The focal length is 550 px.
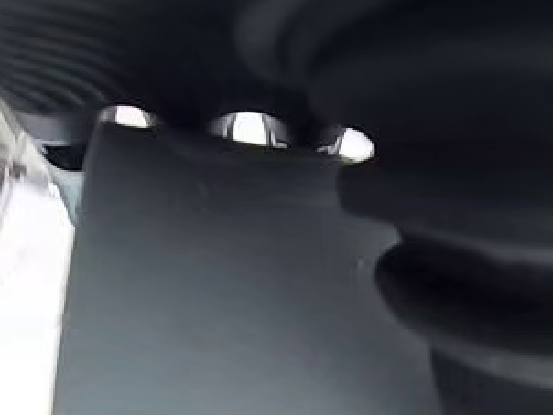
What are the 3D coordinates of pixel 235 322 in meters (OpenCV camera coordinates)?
(-0.006, 0.016, 0.077)

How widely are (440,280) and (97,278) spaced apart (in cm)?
4.6

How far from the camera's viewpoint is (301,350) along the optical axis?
76 millimetres

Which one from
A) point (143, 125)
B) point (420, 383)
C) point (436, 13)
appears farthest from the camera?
point (143, 125)

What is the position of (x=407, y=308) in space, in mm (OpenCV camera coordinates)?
(15, 12, 62)

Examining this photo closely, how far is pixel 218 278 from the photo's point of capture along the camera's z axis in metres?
0.080

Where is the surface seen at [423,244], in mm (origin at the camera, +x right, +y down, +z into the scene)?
(17, 4, 61)

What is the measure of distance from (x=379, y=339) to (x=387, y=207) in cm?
2.5

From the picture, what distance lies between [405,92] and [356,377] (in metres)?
0.039

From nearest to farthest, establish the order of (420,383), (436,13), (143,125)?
1. (436,13)
2. (420,383)
3. (143,125)

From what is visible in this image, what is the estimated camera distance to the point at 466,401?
0.063 meters

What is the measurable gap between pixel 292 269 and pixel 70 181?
52 mm

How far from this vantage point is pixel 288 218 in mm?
86

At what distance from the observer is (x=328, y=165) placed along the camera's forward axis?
95 millimetres

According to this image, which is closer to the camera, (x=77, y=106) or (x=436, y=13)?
(x=436, y=13)

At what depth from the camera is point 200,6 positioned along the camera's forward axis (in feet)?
0.251

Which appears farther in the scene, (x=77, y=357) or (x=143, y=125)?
(x=143, y=125)

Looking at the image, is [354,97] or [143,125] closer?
[354,97]

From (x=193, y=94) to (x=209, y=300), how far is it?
0.111ft

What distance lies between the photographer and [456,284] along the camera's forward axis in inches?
2.32

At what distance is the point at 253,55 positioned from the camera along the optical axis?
0.074 meters

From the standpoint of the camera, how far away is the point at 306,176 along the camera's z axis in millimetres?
92

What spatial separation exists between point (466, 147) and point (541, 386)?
0.027m
